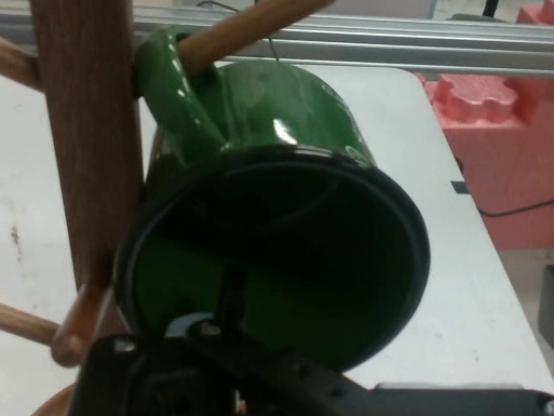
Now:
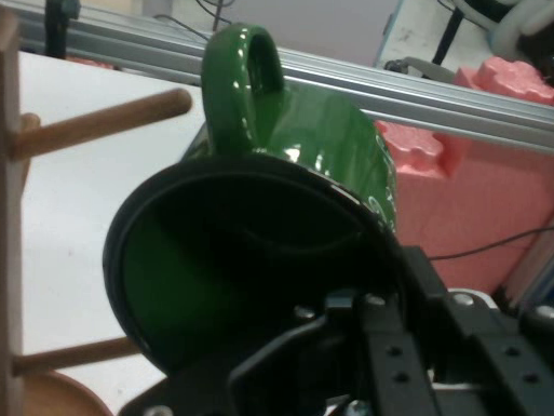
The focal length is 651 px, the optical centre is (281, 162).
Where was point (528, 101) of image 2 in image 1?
out of view
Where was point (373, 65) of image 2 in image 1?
[430, 18]
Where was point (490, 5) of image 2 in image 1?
out of view
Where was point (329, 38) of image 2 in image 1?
[378, 0]
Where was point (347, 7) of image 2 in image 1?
out of view
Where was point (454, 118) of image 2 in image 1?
[527, 58]
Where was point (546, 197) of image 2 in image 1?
out of view
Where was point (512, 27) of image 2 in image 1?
out of view
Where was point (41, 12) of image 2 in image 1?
hidden
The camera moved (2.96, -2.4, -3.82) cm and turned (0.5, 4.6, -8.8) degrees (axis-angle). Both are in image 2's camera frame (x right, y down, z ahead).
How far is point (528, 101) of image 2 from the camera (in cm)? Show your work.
In image 1: out of view, so can't triangulate
Depth ~ 112.7 cm
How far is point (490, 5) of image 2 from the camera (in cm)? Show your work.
In image 1: out of view, so can't triangulate
Depth ~ 150.9 cm
